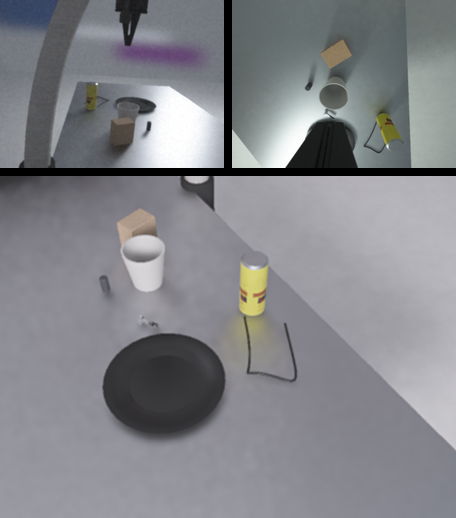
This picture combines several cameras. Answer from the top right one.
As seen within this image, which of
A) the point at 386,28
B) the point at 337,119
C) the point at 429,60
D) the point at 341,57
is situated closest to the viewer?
the point at 341,57

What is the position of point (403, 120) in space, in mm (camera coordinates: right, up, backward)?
(247, -153, -499)

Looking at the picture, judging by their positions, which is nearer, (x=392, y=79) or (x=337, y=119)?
(x=392, y=79)

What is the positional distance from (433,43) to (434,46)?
0.029m

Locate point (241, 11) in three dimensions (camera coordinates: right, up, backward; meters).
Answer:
(-0.291, 0.208, -0.344)

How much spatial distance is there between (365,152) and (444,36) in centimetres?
117.2

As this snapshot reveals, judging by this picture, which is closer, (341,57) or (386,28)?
(341,57)

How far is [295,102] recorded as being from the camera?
1.522ft

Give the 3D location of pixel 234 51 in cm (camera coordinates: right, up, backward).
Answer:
(-35.1, 10.4, -38.8)

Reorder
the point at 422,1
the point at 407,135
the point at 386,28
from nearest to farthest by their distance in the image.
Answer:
the point at 386,28 → the point at 407,135 → the point at 422,1

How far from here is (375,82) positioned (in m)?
0.432

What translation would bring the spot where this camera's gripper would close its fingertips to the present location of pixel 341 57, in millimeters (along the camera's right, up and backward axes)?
(3, 102, -234)

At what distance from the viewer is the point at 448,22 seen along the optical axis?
1.006 m

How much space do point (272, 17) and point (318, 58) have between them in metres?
0.171

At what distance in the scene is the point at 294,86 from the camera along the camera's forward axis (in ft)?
1.434

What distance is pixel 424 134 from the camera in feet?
4.895

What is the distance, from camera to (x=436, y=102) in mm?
1314

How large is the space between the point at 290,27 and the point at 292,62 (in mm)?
105

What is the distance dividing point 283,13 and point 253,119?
1.393 ft

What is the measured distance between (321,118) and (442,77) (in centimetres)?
129.6

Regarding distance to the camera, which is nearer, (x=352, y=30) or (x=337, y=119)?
(x=352, y=30)

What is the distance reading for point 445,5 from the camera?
960mm

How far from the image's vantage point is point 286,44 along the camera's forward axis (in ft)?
1.248

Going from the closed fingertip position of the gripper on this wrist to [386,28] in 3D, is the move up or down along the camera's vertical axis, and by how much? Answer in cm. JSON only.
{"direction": "up", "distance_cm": 19.9}

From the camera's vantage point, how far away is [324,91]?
396 millimetres

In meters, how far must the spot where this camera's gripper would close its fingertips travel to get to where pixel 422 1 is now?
1.266
